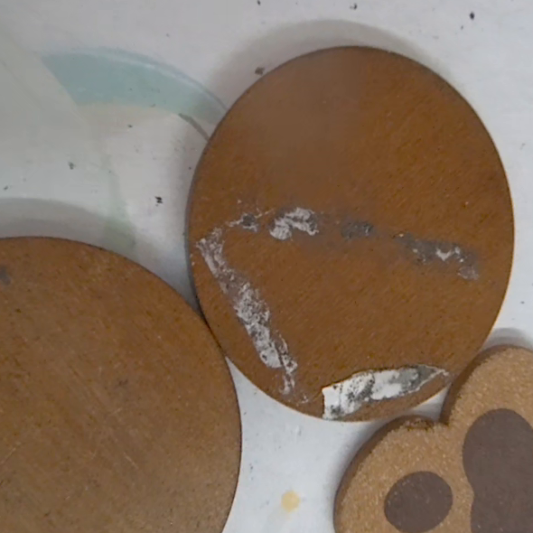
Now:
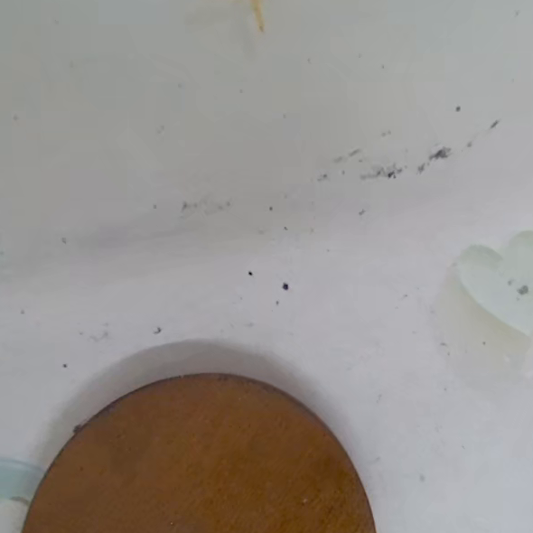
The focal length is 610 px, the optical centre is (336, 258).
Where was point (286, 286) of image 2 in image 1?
[473, 16]
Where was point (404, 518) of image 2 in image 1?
[518, 254]
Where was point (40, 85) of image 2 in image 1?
out of view
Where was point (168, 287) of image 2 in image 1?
out of view
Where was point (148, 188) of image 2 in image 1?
out of view
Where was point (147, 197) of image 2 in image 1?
out of view
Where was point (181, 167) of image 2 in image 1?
out of view
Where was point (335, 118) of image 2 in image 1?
out of view
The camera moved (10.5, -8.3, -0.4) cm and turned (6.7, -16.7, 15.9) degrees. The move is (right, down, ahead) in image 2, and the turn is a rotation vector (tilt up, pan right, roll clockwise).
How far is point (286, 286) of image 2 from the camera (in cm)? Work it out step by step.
Match in image 1: (473, 16)
Lens distortion: small, but non-square pixels can throw off triangulation
Estimated depth ~ 20.9 cm
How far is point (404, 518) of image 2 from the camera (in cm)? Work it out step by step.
Match in image 1: (518, 254)
Lens distortion: small, but non-square pixels can throw off triangulation
Estimated depth ~ 19.9 cm
